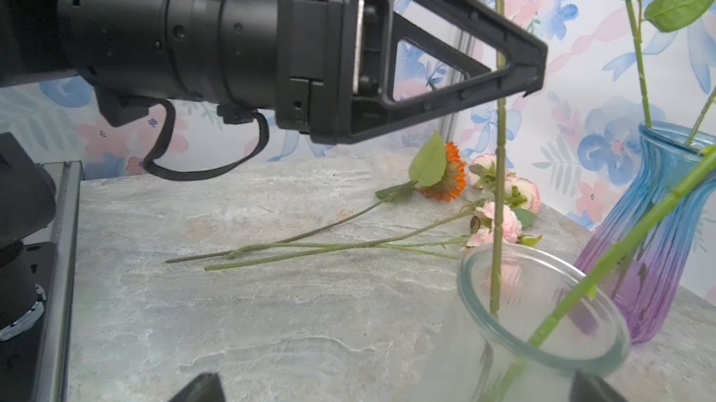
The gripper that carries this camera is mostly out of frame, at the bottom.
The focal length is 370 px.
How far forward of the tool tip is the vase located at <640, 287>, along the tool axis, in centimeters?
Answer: Still 24.6 cm.
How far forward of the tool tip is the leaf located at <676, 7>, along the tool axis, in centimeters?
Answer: Still 29.6 cm.
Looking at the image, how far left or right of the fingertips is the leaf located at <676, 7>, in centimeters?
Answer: Approximately 25.3 cm to the right.
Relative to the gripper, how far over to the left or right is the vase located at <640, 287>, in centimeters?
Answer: Roughly 26.8 cm to the right for the vase located at <640, 287>.
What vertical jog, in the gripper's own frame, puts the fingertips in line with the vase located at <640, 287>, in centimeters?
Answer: For the arm to point straight at the vase located at <640, 287>, its up/down shift in the gripper's own frame is 18.9 cm down.
